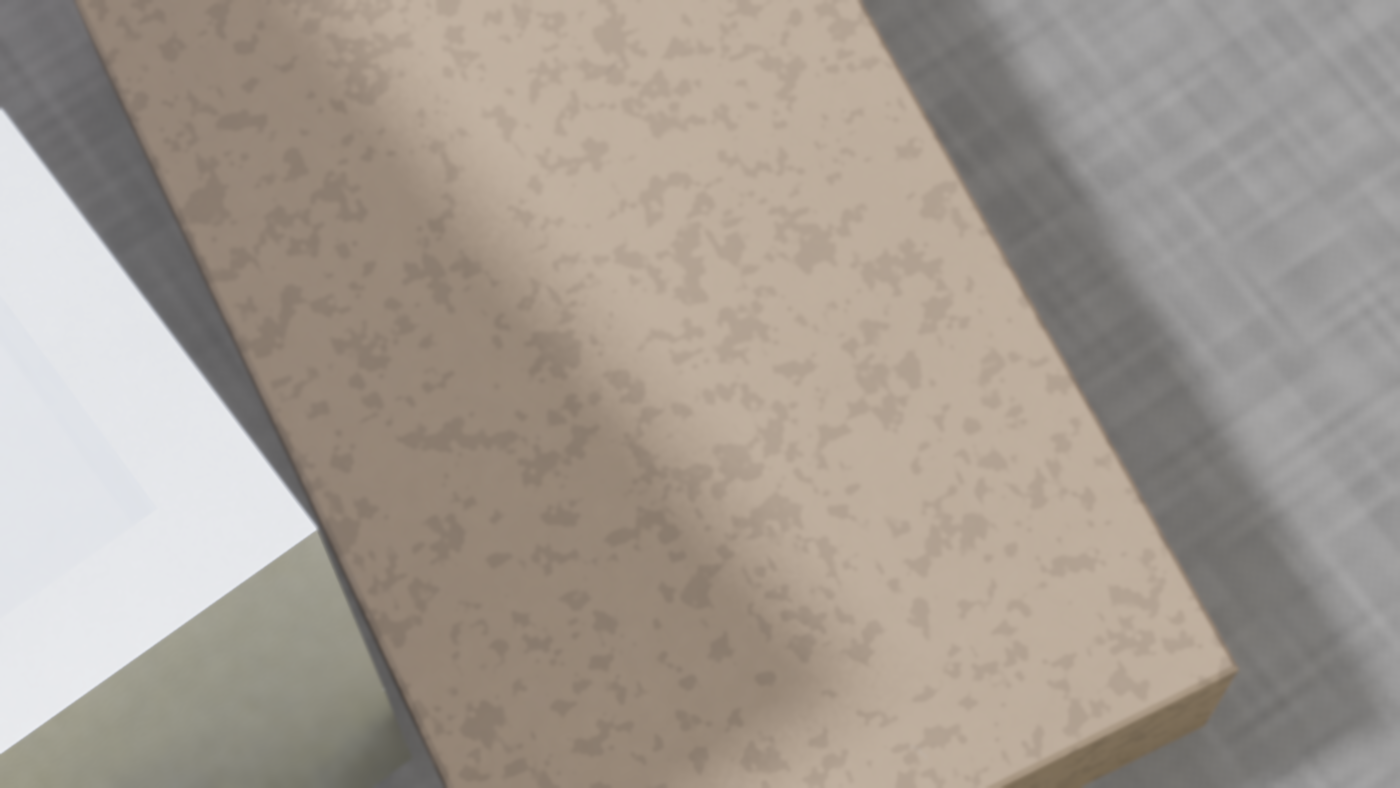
Input: Tell me the distance from the viewpoint to pixel (66,729).
a. 371 mm b. 587 mm c. 929 mm
Output: a
Input: Tell me the distance from the viewpoint to pixel (63,172).
a. 517 mm b. 336 mm c. 142 mm d. 219 mm
Output: a
Input: Tell me the distance from the viewpoint to pixel (420,110).
a. 186 mm b. 299 mm c. 481 mm
Output: c
